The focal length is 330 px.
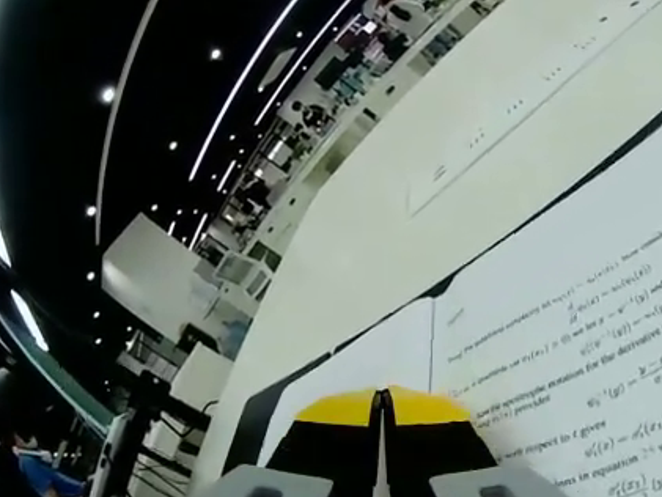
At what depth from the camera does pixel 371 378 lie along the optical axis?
0.555ft

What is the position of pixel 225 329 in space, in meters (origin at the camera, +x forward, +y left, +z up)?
(3.947, 1.338, -1.002)

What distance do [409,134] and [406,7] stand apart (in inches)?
160.22

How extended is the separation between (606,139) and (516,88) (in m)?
0.156

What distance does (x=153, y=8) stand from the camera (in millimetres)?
1816

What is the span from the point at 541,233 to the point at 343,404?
10.3 centimetres

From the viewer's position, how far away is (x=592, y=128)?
0.128 meters

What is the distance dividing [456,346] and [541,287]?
43 mm

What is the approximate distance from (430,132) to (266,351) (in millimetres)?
354

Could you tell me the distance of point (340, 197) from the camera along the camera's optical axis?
643 millimetres

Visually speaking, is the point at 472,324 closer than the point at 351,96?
Yes

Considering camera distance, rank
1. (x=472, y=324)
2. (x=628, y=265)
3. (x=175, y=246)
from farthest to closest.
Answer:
(x=175, y=246) → (x=472, y=324) → (x=628, y=265)

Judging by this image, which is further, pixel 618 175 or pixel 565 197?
pixel 565 197

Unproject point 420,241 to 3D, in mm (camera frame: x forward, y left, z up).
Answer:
(235, -65, 5)

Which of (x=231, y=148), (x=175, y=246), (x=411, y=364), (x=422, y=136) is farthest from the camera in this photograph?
(x=231, y=148)

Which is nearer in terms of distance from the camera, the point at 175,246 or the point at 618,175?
the point at 618,175

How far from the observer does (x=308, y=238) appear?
65.6 cm

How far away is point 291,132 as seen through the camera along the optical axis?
5350 millimetres

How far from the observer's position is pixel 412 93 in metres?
0.723

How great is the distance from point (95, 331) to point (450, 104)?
633.7 cm

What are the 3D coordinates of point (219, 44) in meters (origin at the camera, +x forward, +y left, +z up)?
(3.691, 1.591, 2.696)

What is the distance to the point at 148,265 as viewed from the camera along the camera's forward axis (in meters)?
4.152

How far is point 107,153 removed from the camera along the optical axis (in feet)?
9.284
